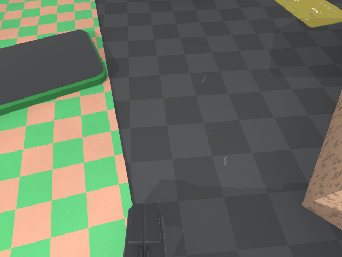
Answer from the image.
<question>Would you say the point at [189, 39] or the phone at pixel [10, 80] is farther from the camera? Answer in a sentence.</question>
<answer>Comparing how far the point at [189, 39] and the phone at pixel [10, 80] are from the camera, the farther is the point at [189, 39].</answer>
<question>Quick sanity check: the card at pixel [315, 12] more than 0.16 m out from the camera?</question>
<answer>yep</answer>
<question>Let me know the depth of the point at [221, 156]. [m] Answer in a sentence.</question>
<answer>In this image, the depth of the point at [221, 156] is roughly 0.13 m.</answer>
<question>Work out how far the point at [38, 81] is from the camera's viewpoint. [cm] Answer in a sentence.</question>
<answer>The distance between the lens and the point at [38, 81] is 14 cm.</answer>
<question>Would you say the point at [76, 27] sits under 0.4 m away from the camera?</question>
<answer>yep</answer>
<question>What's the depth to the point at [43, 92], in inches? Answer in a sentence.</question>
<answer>The distance from the camera to the point at [43, 92] is 5 in.</answer>
